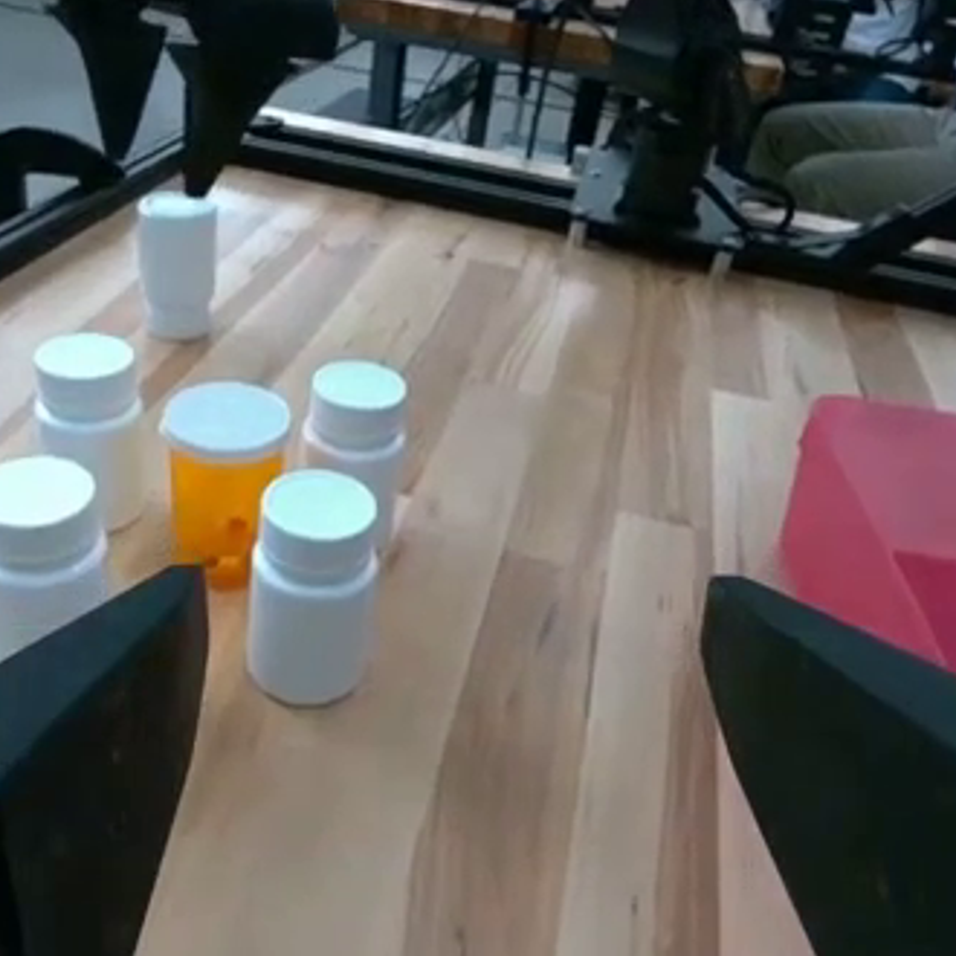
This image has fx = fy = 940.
If a spotlight sweeping sideways lit the pale pill bottle at pixel x=311, y=563 first and then the white cap at pixel x=36, y=493, which way was it moving, left or right?
A: right B: left

B

If the pale pill bottle at pixel x=311, y=563 is handed over to where the white cap at pixel x=36, y=493 sits, which way does it travel in the image, right or left?
A: left B: right

A

